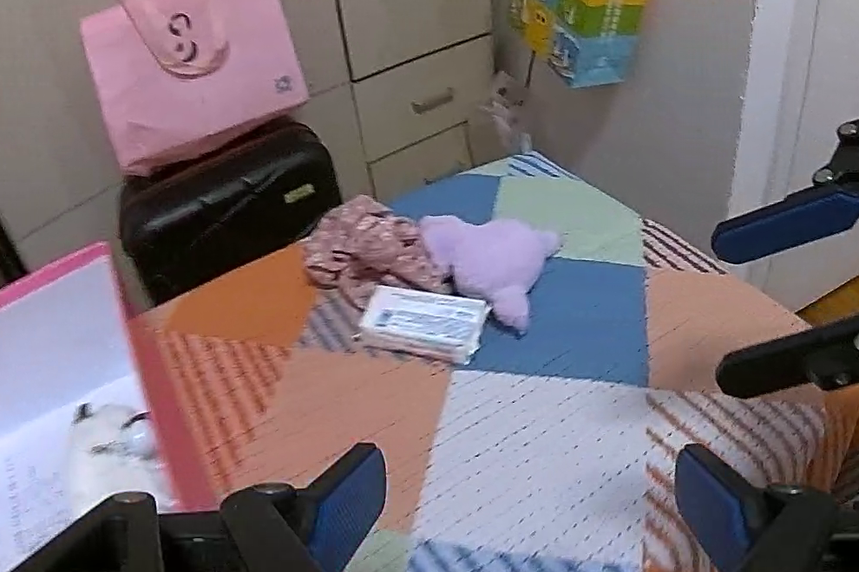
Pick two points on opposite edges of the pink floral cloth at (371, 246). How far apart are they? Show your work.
Physical span ≈ 6.5 cm
Edges: (362, 196), (379, 284)
Span in pixels = sqrt((379 - 362)^2 + (284 - 196)^2) = 90 px
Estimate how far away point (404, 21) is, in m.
1.16
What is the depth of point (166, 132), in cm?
82.8
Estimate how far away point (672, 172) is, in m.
1.08
